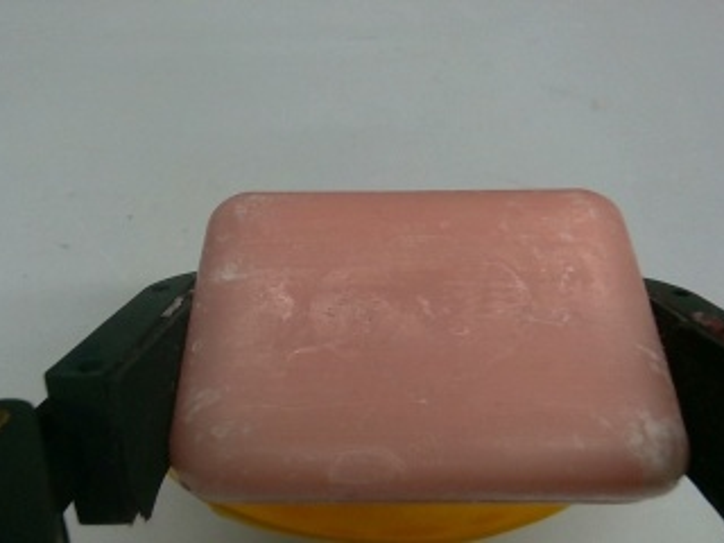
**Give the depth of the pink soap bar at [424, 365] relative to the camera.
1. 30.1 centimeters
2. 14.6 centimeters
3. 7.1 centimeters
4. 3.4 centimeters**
3. 7.1 centimeters

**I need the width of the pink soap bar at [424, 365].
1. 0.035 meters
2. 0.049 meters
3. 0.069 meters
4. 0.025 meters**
2. 0.049 meters

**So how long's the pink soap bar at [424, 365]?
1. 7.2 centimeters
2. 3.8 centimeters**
1. 7.2 centimeters

